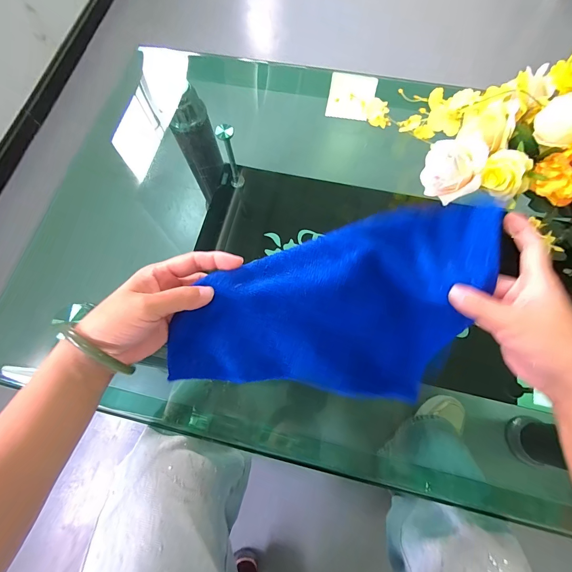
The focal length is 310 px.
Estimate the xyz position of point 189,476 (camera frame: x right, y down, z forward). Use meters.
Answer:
(-0.117, 0.232, 0.380)

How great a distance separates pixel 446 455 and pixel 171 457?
48.3 centimetres

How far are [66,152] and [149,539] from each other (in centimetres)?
161.8

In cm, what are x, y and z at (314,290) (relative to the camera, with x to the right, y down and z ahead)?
(2.7, 0.4, 29.3)

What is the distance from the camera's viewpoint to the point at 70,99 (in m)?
1.36

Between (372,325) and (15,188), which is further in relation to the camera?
(15,188)

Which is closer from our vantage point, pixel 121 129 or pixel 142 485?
pixel 142 485

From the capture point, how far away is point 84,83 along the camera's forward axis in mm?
1395

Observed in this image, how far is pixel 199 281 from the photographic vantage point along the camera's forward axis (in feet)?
0.91

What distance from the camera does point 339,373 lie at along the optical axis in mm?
336

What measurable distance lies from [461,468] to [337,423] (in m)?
0.38

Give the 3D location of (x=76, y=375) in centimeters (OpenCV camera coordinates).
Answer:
(-16.4, 7.0, 24.4)

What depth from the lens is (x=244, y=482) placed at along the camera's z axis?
50.2 cm

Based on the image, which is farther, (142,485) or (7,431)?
(142,485)

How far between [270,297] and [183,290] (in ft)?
0.25

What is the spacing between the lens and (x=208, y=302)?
271mm

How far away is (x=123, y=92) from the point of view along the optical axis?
161.9 cm

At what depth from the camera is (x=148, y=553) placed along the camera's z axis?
317 mm

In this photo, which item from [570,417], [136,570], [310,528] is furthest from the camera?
[310,528]

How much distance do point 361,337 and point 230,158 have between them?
0.51m

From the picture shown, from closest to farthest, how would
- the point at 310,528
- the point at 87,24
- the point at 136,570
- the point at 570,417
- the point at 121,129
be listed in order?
1. the point at 570,417
2. the point at 136,570
3. the point at 310,528
4. the point at 87,24
5. the point at 121,129

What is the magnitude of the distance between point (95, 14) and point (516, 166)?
185.7 centimetres

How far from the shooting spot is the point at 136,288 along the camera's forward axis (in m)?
0.26
